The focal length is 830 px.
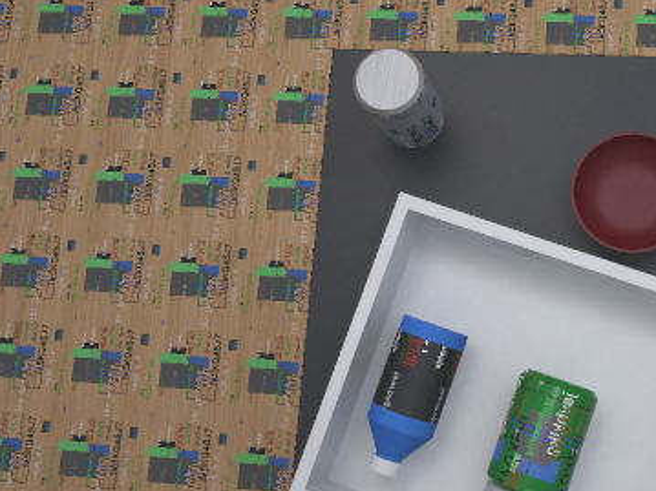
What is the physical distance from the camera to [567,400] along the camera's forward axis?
72.1 centimetres

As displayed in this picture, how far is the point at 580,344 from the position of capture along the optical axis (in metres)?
0.795

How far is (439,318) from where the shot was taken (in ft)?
2.760

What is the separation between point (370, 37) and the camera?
1771 millimetres

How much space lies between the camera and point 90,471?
1.806 metres

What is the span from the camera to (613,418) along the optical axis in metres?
0.775

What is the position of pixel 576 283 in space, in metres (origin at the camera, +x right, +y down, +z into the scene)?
(0.246, 0.039, 0.804)

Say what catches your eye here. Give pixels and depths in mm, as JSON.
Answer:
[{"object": "bowl", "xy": [633, 192], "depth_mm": 799}, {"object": "can", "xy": [399, 97], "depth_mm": 762}, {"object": "jar", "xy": [539, 446], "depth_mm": 720}]

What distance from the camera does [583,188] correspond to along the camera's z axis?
31.59 inches

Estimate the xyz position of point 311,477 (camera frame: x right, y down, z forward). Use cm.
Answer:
(-1.2, 21.4, 79.2)

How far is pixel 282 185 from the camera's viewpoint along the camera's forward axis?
1.779m

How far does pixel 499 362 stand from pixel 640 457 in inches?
6.48
